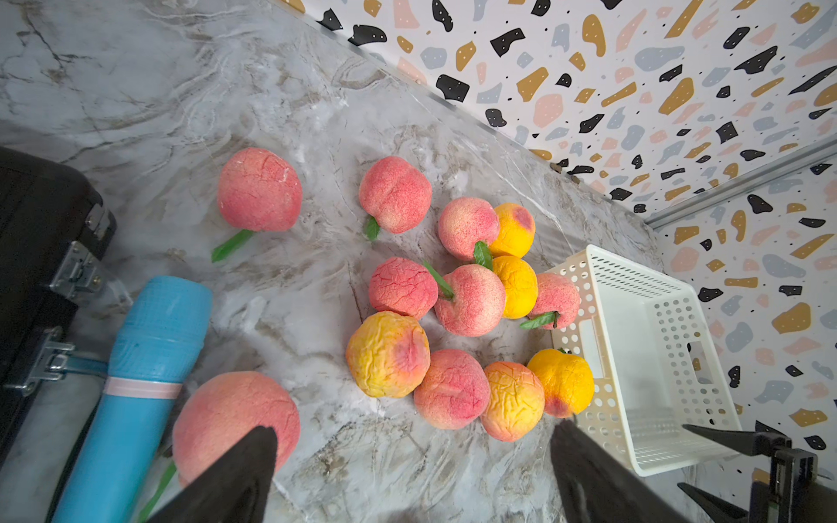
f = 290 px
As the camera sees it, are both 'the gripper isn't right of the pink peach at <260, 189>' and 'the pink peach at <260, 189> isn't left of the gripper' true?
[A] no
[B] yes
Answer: [A]
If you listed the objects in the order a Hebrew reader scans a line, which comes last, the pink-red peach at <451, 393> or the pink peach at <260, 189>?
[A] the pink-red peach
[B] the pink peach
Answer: [B]
